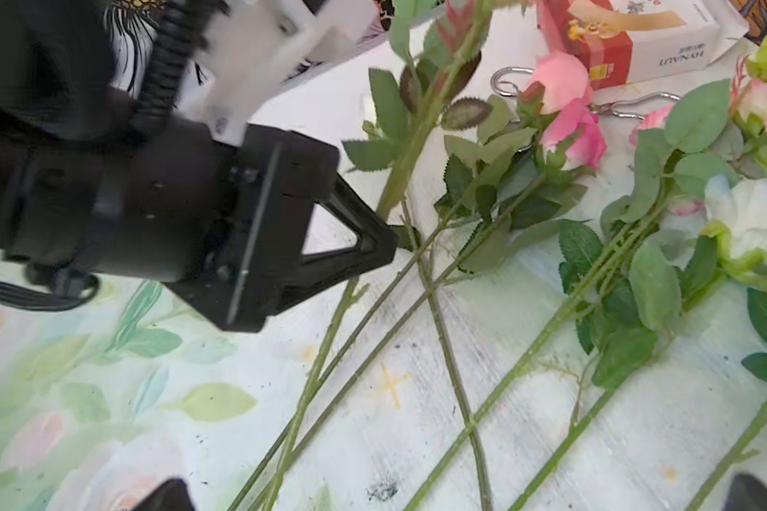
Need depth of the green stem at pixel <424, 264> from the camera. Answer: 40 cm.
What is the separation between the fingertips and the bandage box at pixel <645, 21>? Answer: 45 cm.
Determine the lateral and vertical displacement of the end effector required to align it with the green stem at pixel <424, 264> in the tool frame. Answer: Left by 3 cm, then down by 13 cm.
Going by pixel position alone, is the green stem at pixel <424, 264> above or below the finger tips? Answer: Above.
